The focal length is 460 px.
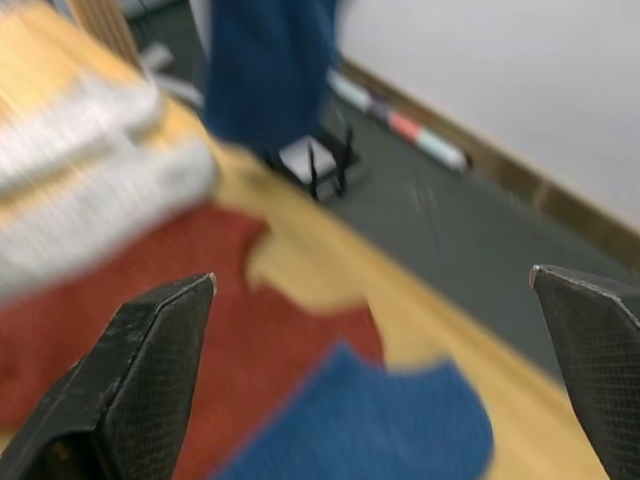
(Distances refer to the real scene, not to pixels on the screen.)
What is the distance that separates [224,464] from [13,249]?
0.629 feet

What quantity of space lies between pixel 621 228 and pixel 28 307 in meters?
1.10

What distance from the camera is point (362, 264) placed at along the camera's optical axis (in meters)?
0.28

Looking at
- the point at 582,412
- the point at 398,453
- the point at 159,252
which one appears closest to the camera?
the point at 582,412

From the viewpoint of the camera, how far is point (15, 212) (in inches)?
12.35

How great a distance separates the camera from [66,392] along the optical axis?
0.203 ft

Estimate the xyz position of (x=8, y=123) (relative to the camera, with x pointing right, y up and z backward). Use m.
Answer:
(-0.256, 0.096, -0.379)

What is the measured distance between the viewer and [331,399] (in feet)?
0.74

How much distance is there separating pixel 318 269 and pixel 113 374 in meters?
0.21

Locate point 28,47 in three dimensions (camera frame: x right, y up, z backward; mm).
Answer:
(-289, 191, -457)

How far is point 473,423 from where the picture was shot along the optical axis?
211 millimetres

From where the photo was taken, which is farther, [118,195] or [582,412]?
[118,195]

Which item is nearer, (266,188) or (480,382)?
(480,382)

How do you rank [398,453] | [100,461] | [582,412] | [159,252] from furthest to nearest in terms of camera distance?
[159,252] → [398,453] → [582,412] → [100,461]

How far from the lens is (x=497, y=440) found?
0.21 m

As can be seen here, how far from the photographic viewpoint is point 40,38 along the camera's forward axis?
1.534ft

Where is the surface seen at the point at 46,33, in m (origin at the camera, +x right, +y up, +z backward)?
(-0.282, 0.213, -0.474)

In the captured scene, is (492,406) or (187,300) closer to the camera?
(187,300)

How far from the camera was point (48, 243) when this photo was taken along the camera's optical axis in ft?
0.96

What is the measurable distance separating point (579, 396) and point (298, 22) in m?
0.24

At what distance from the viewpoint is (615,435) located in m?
0.07

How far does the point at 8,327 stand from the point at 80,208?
92 mm

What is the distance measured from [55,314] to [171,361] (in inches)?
8.55
